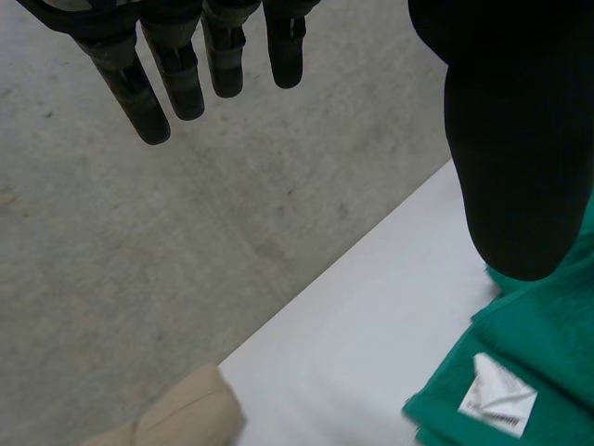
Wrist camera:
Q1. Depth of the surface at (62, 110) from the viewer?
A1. 0.571 meters.

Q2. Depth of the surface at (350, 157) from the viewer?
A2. 0.782 meters.

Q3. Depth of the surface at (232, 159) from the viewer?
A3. 0.677 meters.

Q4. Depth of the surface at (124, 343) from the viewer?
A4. 0.578 meters.

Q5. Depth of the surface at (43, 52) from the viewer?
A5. 0.567 meters.

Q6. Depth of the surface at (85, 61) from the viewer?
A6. 0.590 meters.

